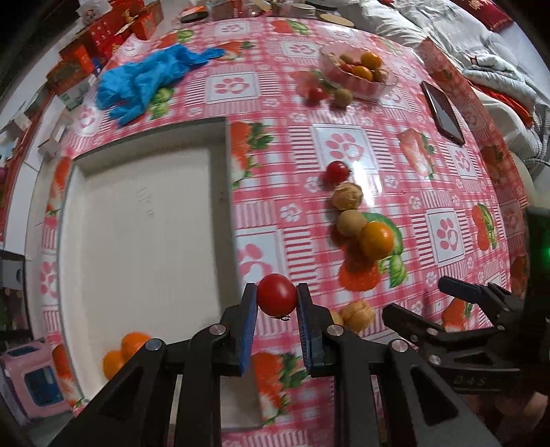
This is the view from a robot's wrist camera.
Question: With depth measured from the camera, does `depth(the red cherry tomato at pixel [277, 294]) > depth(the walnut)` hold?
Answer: no

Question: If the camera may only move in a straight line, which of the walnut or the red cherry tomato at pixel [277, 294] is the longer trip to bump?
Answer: the walnut

